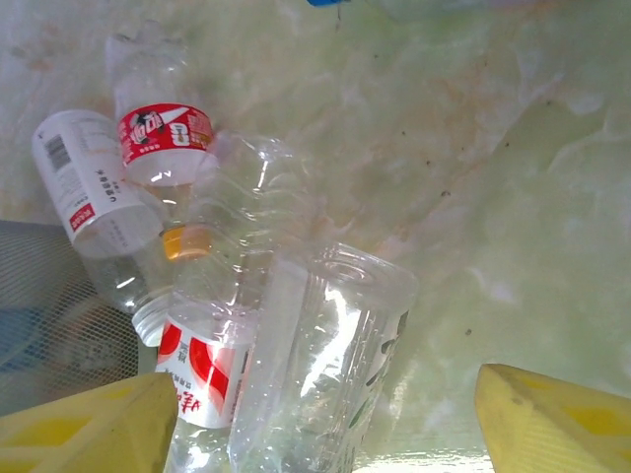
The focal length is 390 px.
* **depth of the spot at (239, 45):** 27.5 centimeters
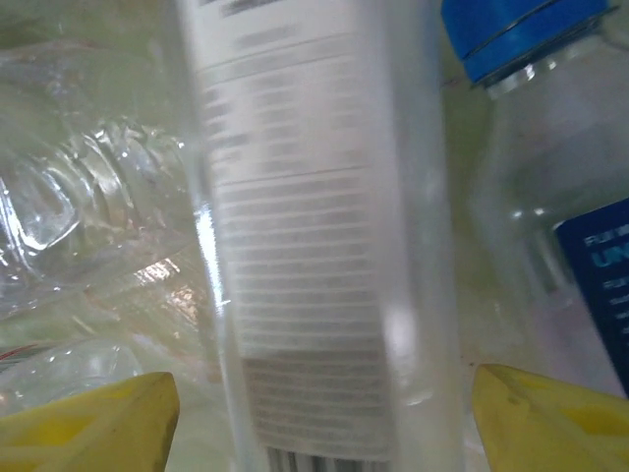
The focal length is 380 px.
* **depth of the spot at (153, 17):** 12.9 centimeters
